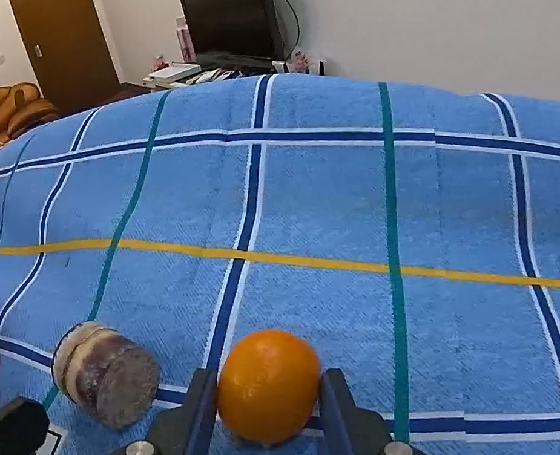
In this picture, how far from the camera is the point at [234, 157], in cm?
Somewhere near 22.2 centimetres.
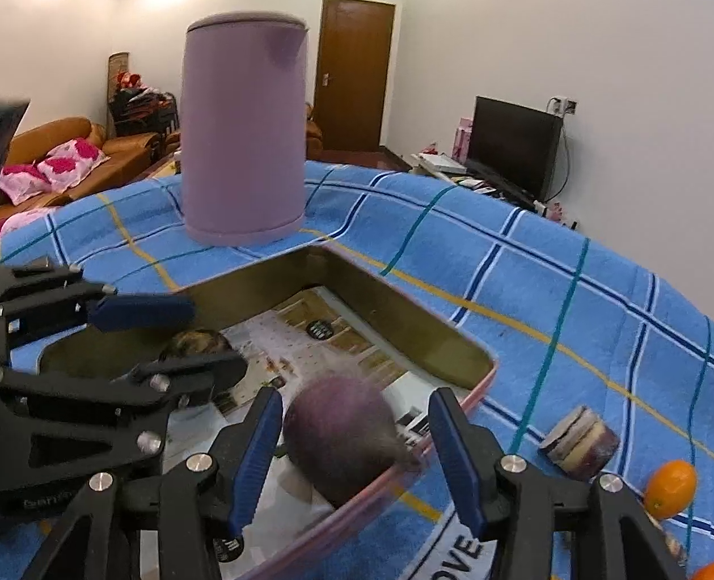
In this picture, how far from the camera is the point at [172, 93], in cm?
Somewhere near 323.7 centimetres.
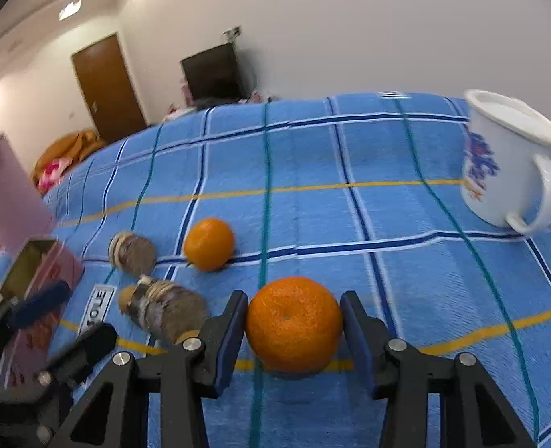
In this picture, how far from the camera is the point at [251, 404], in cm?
Somewhere near 10.3 centimetres.
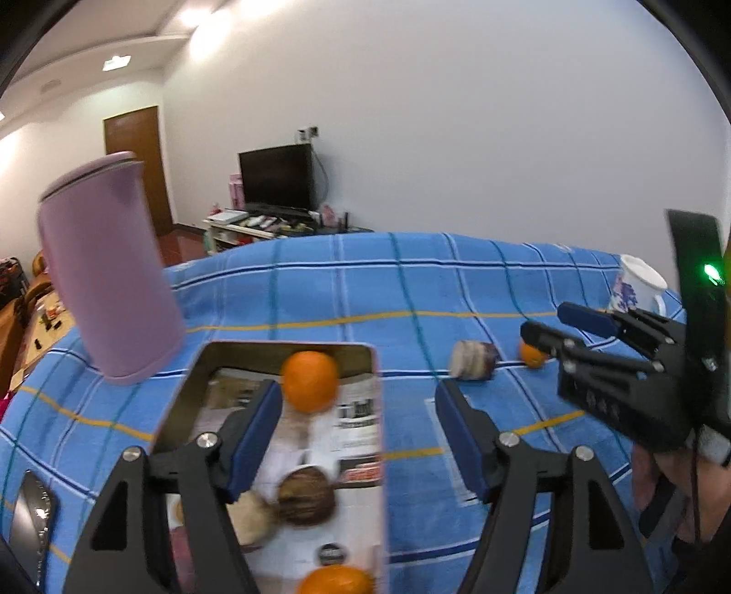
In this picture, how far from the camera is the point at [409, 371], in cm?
Somewhere near 24.9 centimetres.
